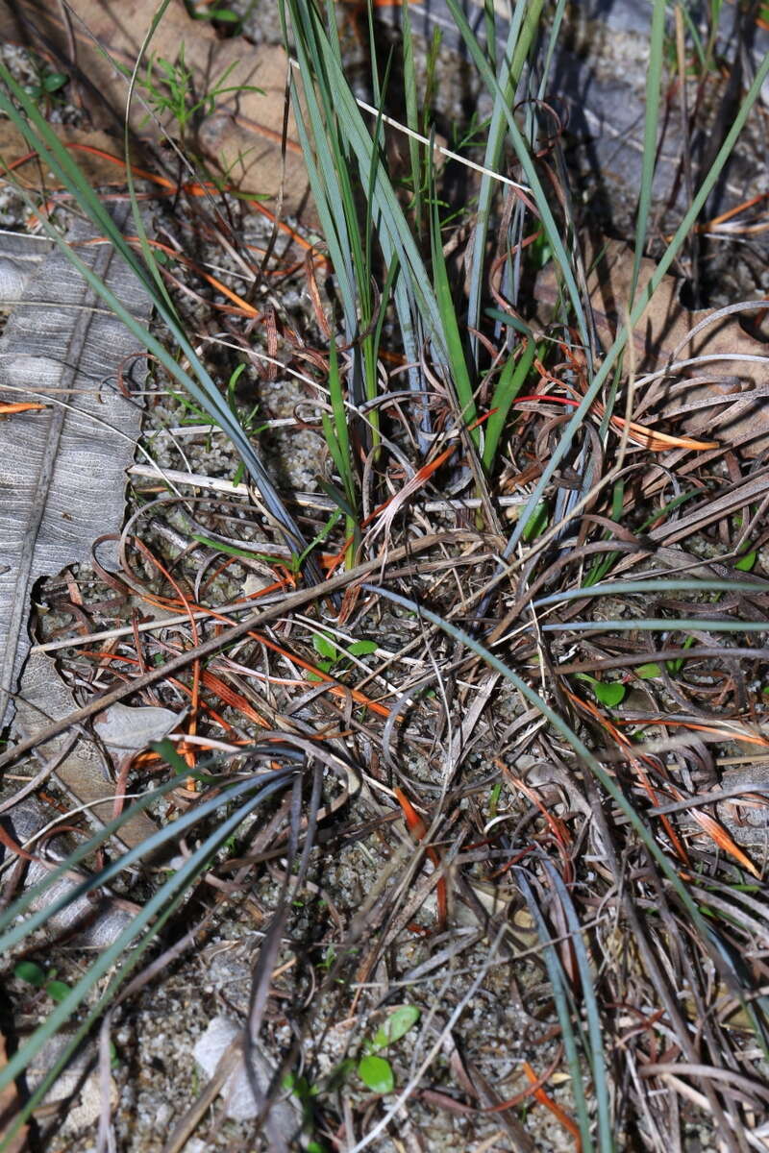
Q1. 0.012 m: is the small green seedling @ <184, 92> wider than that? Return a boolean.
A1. True

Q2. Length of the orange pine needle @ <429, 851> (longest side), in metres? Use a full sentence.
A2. Taking its longest dimension, the orange pine needle @ <429, 851> measures about 0.032 m.

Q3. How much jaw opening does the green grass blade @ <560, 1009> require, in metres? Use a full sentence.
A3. To grasp the green grass blade @ <560, 1009>, the gripper must open about 0.003 m.

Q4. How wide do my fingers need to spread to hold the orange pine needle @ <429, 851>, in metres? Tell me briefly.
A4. The orange pine needle @ <429, 851> has a width of 0.002 m.

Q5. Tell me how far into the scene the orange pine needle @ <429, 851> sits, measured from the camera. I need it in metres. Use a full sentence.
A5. The distance between the lens and the orange pine needle @ <429, 851> is 0.305 m.

